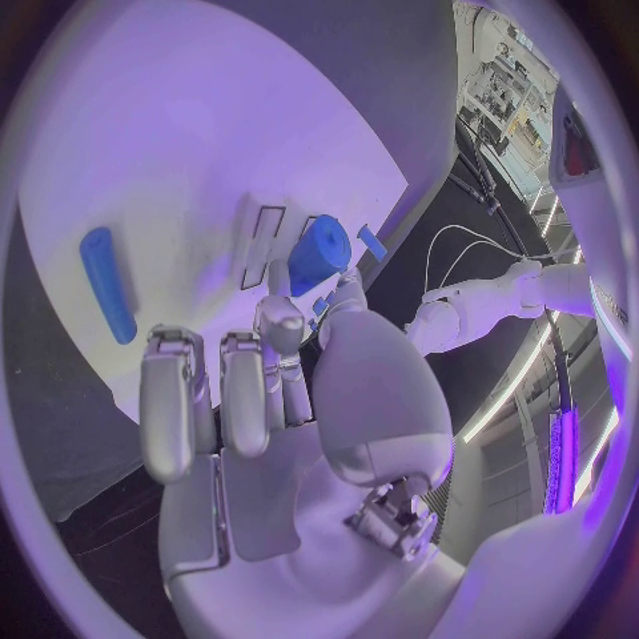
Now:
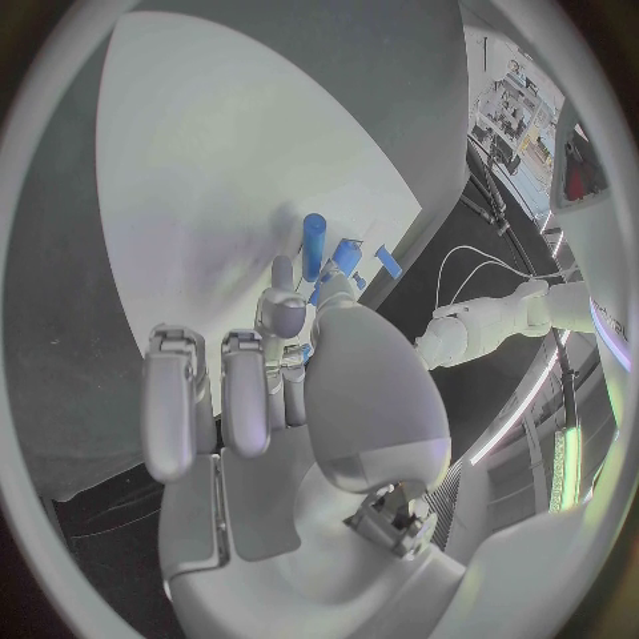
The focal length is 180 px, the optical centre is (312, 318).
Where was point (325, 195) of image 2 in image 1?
[286, 166]
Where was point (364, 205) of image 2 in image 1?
[339, 179]
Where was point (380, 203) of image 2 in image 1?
[359, 176]
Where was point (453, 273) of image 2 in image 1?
[442, 254]
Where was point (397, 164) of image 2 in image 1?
[378, 131]
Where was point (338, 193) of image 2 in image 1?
[304, 164]
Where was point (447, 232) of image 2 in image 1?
[435, 212]
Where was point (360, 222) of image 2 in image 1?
[336, 200]
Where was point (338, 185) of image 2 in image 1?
[303, 154]
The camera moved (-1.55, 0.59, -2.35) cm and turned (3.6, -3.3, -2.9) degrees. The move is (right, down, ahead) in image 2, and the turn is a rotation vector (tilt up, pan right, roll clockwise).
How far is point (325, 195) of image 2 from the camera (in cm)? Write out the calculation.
In image 1: (286, 166)
Lens distortion: too large to triangulate
Depth: about 11.9 cm
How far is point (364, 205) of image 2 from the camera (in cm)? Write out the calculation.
In image 1: (339, 179)
Lens distortion: too large to triangulate
Depth: about 15.8 cm
